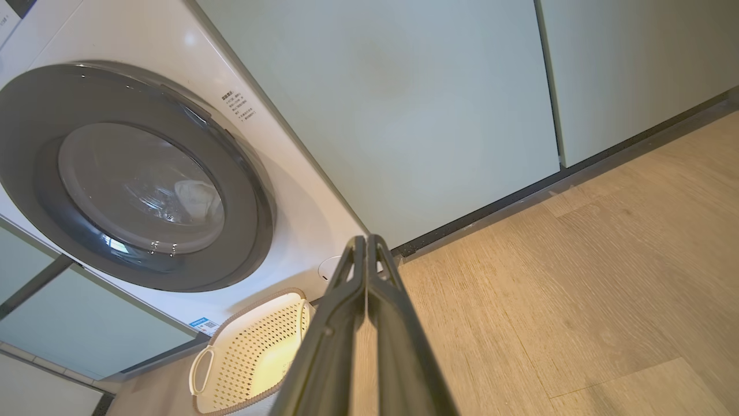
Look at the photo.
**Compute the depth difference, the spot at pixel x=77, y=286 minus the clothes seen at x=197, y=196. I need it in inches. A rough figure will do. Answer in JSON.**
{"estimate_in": 5}

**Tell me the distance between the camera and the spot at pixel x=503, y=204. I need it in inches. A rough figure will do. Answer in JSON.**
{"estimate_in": 25}

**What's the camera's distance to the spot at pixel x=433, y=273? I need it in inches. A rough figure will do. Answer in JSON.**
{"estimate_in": 27}

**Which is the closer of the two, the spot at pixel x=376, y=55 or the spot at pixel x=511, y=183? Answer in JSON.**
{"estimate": "spot at pixel x=376, y=55"}

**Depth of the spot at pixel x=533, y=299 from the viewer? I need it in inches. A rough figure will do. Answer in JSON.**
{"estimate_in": 21}

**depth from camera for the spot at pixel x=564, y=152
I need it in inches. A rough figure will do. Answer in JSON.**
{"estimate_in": 22}

